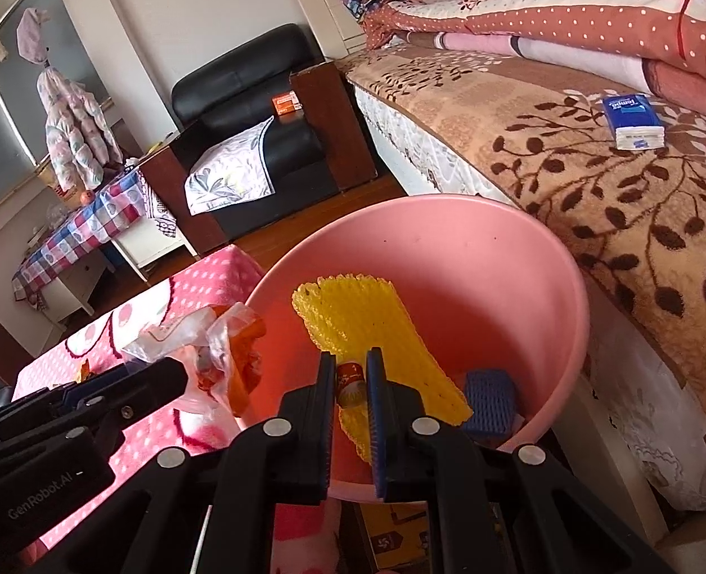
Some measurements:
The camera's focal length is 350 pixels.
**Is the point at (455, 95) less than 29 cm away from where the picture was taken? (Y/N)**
N.

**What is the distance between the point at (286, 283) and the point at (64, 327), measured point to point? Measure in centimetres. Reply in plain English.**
About 233 cm apart.

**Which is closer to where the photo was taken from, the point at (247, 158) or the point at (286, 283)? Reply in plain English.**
The point at (286, 283) is the nearer one.

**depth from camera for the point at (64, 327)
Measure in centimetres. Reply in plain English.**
It's roughly 168 cm from the lens.

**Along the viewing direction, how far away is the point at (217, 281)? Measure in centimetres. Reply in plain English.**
Looks like 33 cm.

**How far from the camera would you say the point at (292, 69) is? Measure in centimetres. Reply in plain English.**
146 cm.

